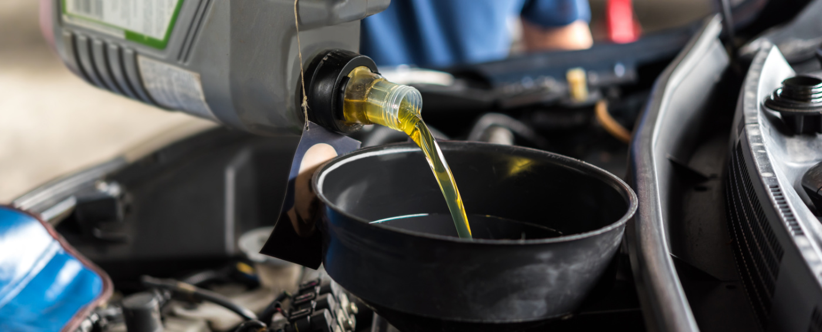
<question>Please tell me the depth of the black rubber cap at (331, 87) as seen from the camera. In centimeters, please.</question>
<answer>39.6 centimeters or so.</answer>
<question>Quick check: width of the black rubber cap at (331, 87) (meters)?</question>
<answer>Something like 0.040 meters.</answer>
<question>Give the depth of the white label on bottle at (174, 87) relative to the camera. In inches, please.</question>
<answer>18.8 inches from the camera.</answer>
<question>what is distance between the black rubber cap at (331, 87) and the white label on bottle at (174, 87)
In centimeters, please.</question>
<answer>Around 13.1 centimeters.</answer>
